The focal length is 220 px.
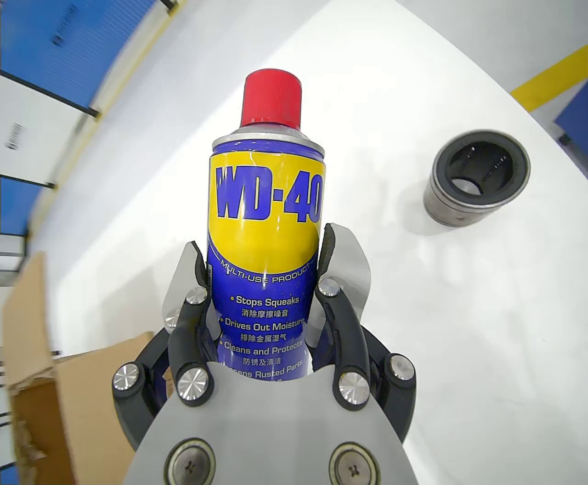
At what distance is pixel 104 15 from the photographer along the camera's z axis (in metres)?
1.750

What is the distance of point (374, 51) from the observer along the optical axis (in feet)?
0.788

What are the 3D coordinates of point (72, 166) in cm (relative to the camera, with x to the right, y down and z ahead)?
(-249.1, -77.4, 258.8)

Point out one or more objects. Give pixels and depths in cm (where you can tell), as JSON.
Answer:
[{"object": "grey metal bearing sleeve", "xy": [477, 178], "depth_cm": 16.7}, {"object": "blue-and-yellow spray can", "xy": [266, 202]}]

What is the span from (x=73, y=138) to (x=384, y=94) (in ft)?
12.236

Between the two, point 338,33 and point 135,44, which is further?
point 135,44

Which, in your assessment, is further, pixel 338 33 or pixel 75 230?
pixel 75 230

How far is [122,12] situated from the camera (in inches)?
70.42

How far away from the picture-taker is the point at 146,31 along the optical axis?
2077mm

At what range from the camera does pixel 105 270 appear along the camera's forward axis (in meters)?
0.473

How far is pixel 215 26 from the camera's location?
5.179ft

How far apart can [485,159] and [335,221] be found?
135 mm

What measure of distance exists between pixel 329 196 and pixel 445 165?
0.405ft

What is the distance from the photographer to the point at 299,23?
3.992 feet

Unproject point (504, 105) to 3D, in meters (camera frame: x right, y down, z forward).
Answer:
(0.200, -0.111, 0.176)

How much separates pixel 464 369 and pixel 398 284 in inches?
3.40

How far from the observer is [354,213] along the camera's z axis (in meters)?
0.232

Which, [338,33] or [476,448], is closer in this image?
[476,448]
